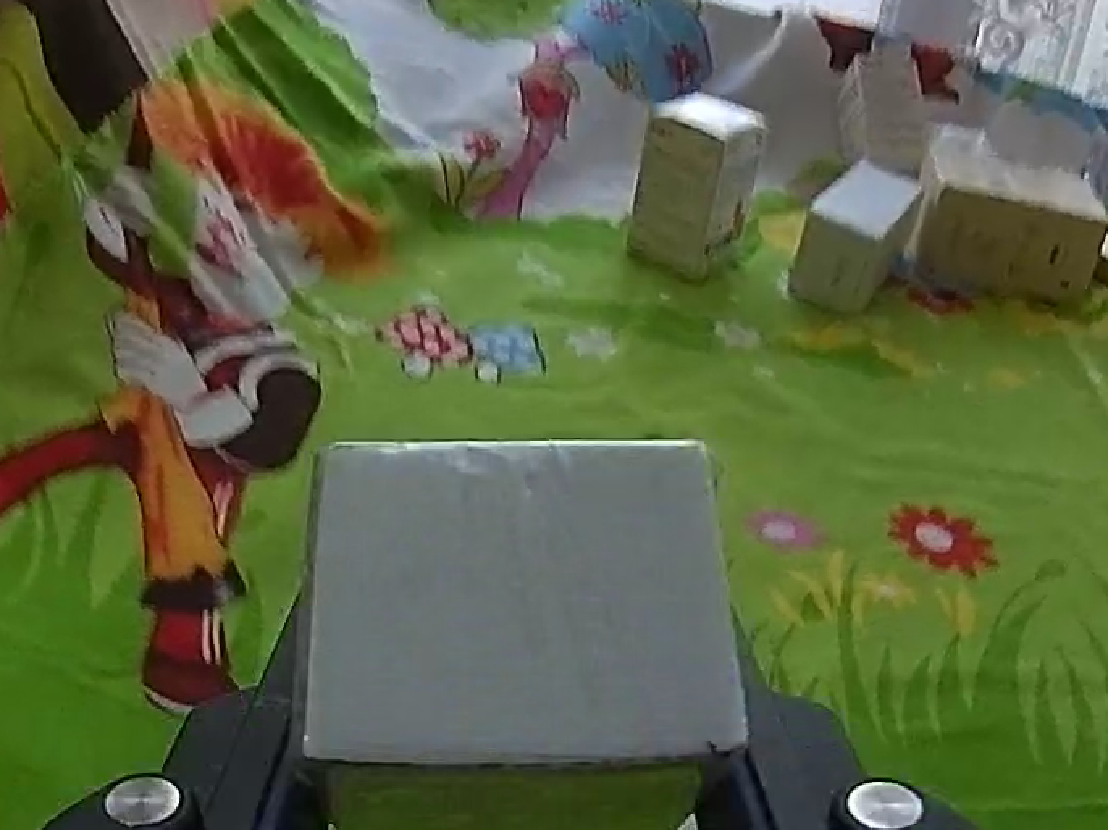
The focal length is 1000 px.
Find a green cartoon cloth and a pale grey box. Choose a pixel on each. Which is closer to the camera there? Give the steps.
Green cartoon cloth: at (929, 401), depth: about 37.7 cm
Pale grey box: at (517, 603), depth: about 9.0 cm
Comparison: 9.0 < 37.7
Closer: pale grey box
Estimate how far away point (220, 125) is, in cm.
38.2
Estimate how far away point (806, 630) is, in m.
0.275
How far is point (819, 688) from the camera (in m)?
0.256
